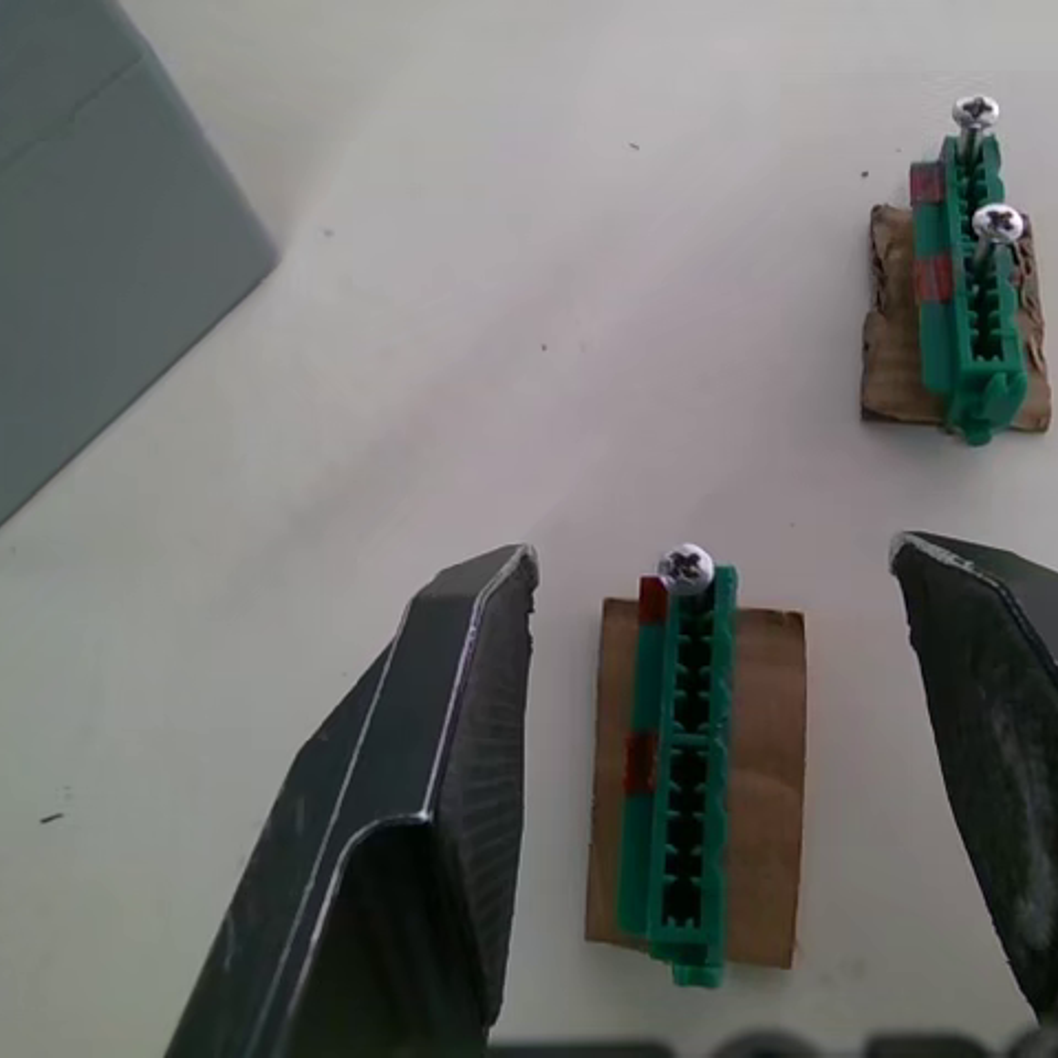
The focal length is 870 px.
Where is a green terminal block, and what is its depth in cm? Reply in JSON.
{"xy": [675, 750], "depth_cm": 10.1}
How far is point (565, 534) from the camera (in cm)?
12.8
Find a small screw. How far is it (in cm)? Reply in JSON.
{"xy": [975, 111], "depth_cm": 12.3}
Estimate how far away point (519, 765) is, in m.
0.082
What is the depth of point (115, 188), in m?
0.118
